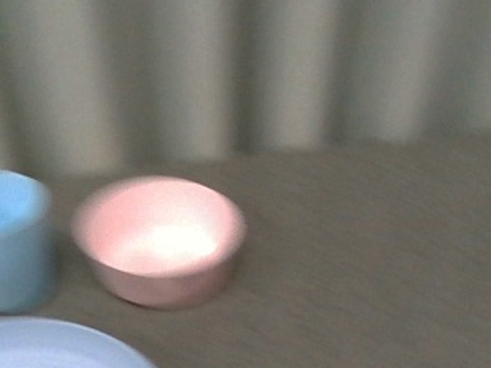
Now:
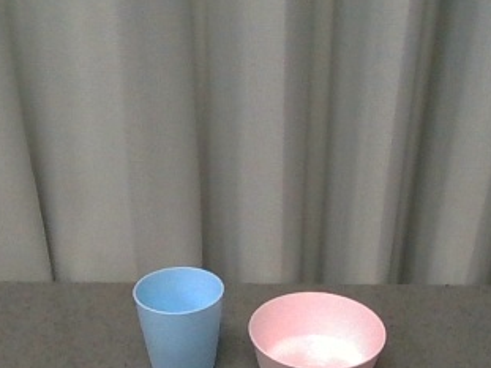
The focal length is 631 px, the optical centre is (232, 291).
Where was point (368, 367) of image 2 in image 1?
[225, 260]
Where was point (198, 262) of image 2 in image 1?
[8, 161]
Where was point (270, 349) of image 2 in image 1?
[111, 257]
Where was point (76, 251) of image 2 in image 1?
out of view
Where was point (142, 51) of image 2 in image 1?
out of view
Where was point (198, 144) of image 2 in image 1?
out of view
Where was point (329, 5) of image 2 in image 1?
out of view
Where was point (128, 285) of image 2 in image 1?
out of view
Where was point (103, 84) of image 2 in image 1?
out of view
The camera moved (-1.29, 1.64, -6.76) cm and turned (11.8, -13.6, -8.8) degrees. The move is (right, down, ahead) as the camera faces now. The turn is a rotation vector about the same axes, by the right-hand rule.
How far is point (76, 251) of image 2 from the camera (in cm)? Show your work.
Same point in image 1: out of view, so can't triangulate
Depth ≈ 71.7 cm
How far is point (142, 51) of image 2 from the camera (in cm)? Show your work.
Same point in image 1: out of view, so can't triangulate
Depth ≈ 58.4 cm
